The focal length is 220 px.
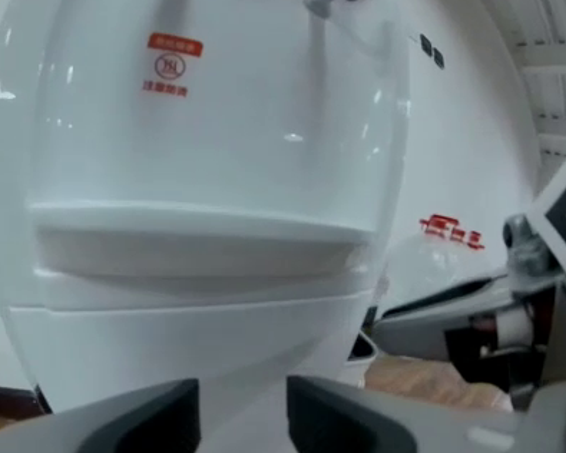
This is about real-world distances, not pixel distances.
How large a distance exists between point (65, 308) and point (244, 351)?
12.4 centimetres

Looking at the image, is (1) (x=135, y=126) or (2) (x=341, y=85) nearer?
(1) (x=135, y=126)

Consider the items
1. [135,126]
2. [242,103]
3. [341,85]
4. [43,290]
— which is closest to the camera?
[43,290]

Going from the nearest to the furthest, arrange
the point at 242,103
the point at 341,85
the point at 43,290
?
1. the point at 43,290
2. the point at 242,103
3. the point at 341,85

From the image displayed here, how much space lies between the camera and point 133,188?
10.9cm

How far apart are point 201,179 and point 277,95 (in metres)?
0.083

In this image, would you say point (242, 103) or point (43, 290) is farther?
point (242, 103)

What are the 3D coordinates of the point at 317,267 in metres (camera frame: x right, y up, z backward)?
(0.024, -0.028, -0.150)

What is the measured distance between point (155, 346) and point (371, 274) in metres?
0.194

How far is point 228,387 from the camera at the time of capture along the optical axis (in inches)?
5.46

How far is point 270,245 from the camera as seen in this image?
0.380 feet

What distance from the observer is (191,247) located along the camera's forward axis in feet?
0.315

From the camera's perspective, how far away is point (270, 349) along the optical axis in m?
0.152

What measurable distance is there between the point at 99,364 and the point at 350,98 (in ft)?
0.907

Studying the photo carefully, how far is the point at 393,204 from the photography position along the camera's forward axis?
201mm

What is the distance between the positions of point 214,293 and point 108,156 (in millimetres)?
102

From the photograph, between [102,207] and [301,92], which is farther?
[301,92]

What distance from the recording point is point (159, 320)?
103 mm

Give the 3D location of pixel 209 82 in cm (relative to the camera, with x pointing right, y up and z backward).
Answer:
(-4.2, 9.6, -12.7)

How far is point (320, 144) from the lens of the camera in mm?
175

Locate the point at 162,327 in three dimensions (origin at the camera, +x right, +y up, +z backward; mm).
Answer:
(-71, -59, -105)

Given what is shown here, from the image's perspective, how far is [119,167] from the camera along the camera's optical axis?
0.337ft

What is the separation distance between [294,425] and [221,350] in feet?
0.233
